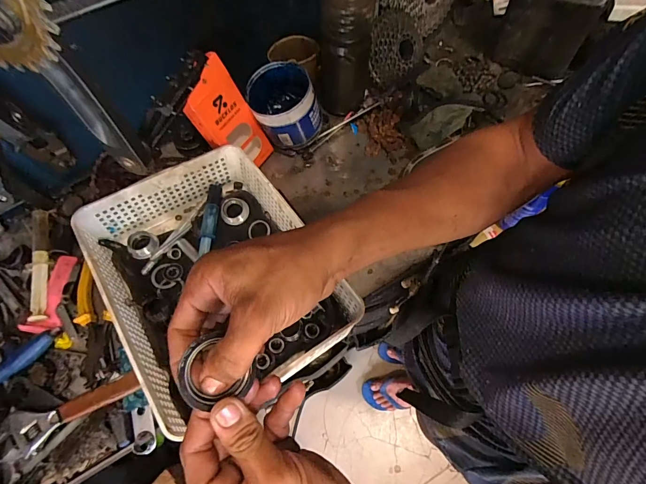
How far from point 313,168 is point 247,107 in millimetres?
145

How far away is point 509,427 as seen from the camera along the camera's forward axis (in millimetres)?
301

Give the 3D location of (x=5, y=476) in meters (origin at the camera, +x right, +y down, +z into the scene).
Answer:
(-0.406, 0.300, 0.456)

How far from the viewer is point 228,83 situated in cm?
50.5

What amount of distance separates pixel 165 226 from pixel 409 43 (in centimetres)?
50.8

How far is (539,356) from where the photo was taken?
0.884 feet

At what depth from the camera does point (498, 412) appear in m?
0.304

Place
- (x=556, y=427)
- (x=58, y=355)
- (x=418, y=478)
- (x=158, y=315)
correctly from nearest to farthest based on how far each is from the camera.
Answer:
1. (x=556, y=427)
2. (x=158, y=315)
3. (x=58, y=355)
4. (x=418, y=478)

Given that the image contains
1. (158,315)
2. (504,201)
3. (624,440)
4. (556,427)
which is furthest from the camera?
(158,315)

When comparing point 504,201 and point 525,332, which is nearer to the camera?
point 525,332

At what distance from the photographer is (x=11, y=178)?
1.758ft

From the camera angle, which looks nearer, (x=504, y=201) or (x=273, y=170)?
(x=504, y=201)

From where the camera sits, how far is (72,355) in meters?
0.508

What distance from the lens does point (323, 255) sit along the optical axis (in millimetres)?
237

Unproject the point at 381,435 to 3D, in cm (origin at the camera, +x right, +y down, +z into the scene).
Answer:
(19.8, 65.0, 119.7)

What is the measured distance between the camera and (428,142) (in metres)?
0.613

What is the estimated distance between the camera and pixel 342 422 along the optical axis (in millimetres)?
1220

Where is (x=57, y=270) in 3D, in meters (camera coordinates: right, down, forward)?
(-0.405, 0.044, 0.544)

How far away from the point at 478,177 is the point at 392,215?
0.091m

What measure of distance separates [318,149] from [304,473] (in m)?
0.503

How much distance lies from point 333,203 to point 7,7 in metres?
0.451

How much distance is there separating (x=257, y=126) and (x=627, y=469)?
554 mm

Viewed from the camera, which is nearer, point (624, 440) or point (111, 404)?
point (624, 440)
